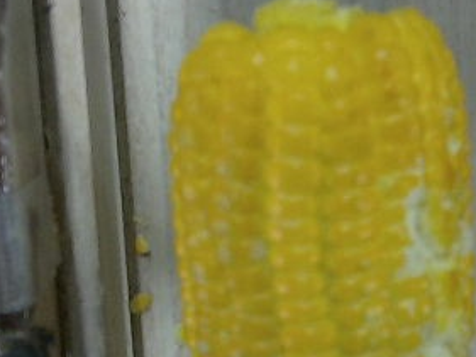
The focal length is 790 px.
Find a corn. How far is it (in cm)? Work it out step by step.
Location: (324, 193)
Edges: (181, 277), (473, 269)
Size in the image = √((473 − 181)² + (277 − 269)²) = 292 px
Physical size ≈ 5.0 cm
Distance = focal length × physical size ÷ size in the image = 790 × 5.0 ÷ 292 = 13.5 cm
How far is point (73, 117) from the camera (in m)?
0.159
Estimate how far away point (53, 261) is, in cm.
15.2
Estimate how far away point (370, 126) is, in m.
0.127
